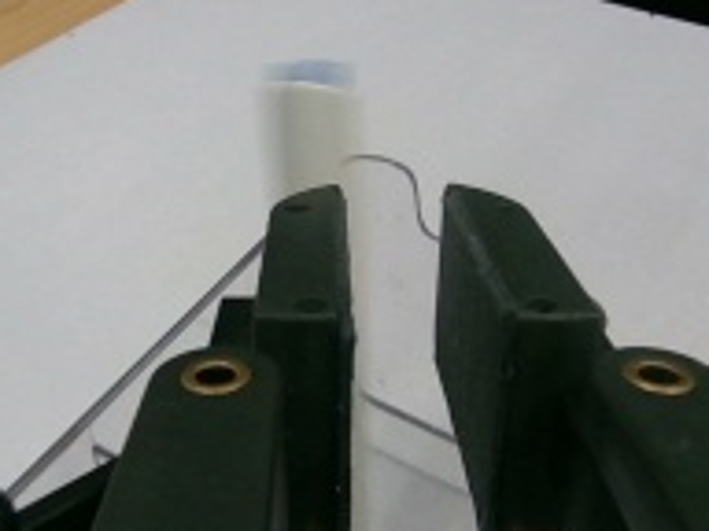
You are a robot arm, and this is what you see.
* **the spot at (216,197)/the spot at (230,23) farther from lens:** The spot at (230,23).
* **the spot at (681,333) or the spot at (492,186) farther away:** The spot at (492,186).
* **d(the spot at (230,23), the spot at (267,189)):** 14 cm.
* **the spot at (419,130) or the spot at (618,304) in front:** The spot at (618,304).
* **sensor-to-spot at (267,189) distance:** 33 cm.
